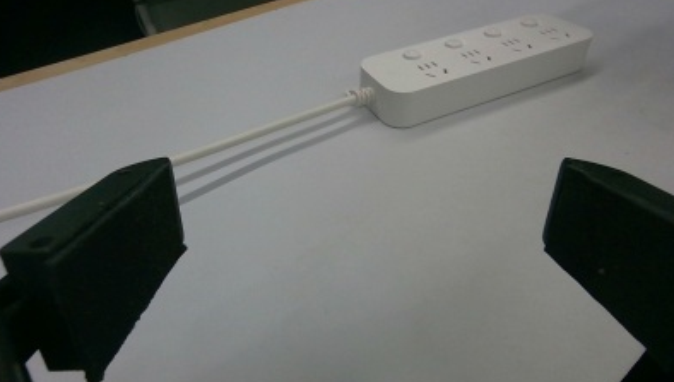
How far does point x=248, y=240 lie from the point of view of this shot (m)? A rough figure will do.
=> Maybe 0.22 meters.
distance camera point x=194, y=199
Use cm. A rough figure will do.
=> Somewhere near 25 centimeters.
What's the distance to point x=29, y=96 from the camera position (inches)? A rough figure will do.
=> Around 15 inches.
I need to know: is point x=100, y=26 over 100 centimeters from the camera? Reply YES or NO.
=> YES
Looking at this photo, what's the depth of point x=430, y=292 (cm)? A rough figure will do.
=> Roughly 19 centimeters from the viewpoint.
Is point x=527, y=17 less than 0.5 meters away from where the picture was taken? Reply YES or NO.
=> YES
